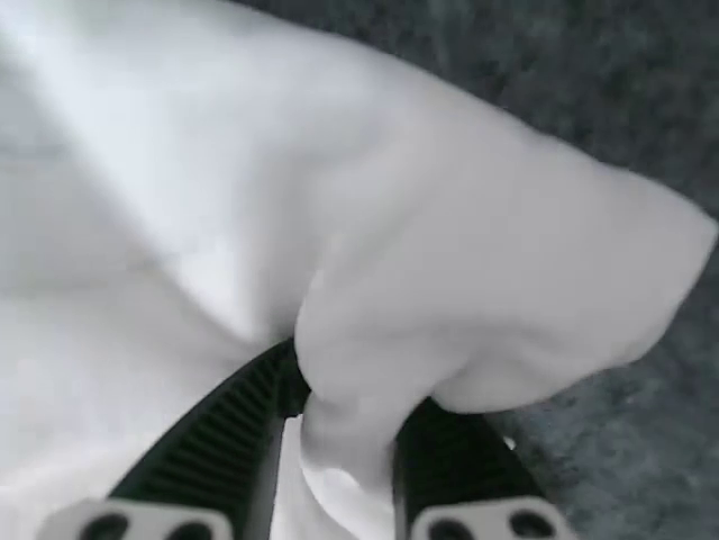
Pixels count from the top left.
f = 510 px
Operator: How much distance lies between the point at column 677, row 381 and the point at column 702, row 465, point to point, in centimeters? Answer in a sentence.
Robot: The Euclidean distance from the point at column 677, row 381 to the point at column 702, row 465 measures 3.0cm.
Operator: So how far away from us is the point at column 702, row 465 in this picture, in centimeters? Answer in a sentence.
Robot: The estimated depth of the point at column 702, row 465 from the camera is 13.2cm.
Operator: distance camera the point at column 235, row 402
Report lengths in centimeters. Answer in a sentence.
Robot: The distance between the lens and the point at column 235, row 402 is 12.4cm.
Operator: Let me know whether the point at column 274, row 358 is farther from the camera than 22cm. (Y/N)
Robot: N.
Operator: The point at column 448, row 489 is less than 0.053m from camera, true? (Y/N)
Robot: N.
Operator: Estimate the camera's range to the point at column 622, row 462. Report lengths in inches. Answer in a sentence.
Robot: Seen from the camera, the point at column 622, row 462 lies at a depth of 5.2in.
